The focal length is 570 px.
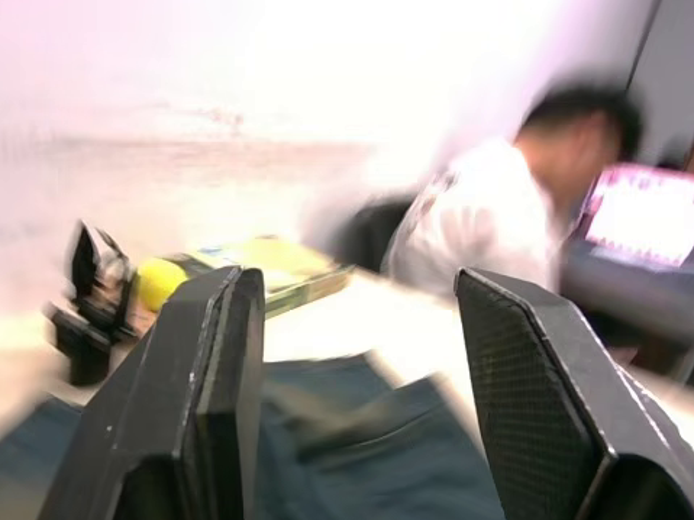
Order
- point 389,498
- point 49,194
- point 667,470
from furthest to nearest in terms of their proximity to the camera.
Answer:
point 49,194 → point 389,498 → point 667,470

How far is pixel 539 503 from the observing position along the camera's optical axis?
0.228 ft

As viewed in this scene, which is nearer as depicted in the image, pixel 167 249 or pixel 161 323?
pixel 161 323

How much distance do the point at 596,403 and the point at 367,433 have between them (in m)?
0.46

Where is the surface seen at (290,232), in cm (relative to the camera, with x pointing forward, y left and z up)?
(97.0, 9.8, 4.7)

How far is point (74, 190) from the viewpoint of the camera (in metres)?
0.63

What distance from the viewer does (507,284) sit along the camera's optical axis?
8.9 centimetres

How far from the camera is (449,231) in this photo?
1117mm

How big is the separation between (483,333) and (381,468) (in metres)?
0.41

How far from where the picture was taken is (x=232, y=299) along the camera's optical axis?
78mm

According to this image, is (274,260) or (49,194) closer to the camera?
(49,194)

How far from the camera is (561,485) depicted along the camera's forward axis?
0.07 meters

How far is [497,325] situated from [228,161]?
2.521ft

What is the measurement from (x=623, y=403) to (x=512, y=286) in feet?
0.09

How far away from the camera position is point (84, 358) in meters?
0.51

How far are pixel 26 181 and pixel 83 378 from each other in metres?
0.22

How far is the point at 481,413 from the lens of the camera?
92mm

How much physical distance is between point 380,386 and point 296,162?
0.45m

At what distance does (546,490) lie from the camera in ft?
0.22

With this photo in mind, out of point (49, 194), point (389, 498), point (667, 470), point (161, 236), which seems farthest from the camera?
point (161, 236)

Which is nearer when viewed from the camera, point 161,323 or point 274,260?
point 161,323

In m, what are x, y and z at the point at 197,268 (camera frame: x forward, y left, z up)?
(0.770, 0.204, -0.011)

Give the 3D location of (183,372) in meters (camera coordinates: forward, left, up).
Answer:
(0.064, 0.019, -0.013)
